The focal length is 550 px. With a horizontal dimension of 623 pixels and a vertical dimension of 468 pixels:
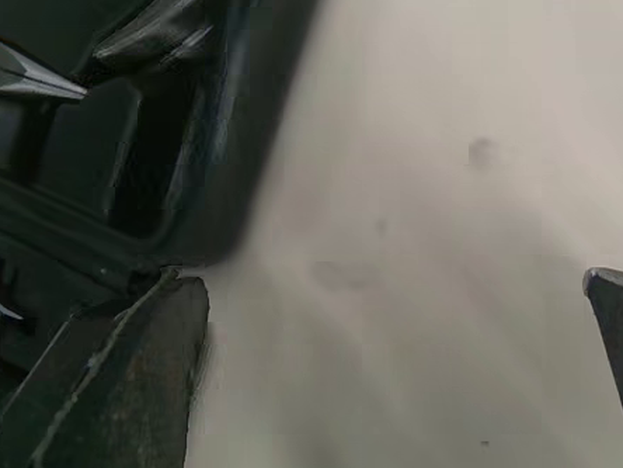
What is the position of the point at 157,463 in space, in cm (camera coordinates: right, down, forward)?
(-2.0, 3.0, 7.4)

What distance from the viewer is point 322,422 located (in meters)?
0.15

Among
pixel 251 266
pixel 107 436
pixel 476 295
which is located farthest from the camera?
pixel 251 266

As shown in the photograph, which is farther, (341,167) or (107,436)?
(341,167)

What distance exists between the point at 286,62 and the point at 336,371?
84mm

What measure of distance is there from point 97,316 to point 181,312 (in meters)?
0.02

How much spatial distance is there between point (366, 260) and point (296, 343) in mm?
31

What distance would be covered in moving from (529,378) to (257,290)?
0.08 metres

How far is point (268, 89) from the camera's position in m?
0.15

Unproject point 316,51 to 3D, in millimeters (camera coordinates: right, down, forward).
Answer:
(1, -51, 153)

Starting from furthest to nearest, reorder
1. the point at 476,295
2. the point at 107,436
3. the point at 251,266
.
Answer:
the point at 251,266, the point at 476,295, the point at 107,436

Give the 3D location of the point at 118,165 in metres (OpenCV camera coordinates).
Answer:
(-0.049, -0.018, 0.146)

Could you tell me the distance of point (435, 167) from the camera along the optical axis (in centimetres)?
13.6

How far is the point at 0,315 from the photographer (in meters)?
0.18

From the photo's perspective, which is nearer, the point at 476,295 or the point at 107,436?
the point at 107,436

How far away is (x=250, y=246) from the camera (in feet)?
0.53

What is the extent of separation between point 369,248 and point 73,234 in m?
0.08

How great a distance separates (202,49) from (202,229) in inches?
1.83

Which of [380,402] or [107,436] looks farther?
[380,402]

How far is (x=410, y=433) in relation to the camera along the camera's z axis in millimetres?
133

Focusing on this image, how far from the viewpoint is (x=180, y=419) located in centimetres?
8.4

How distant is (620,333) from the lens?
85mm

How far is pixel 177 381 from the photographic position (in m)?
0.08
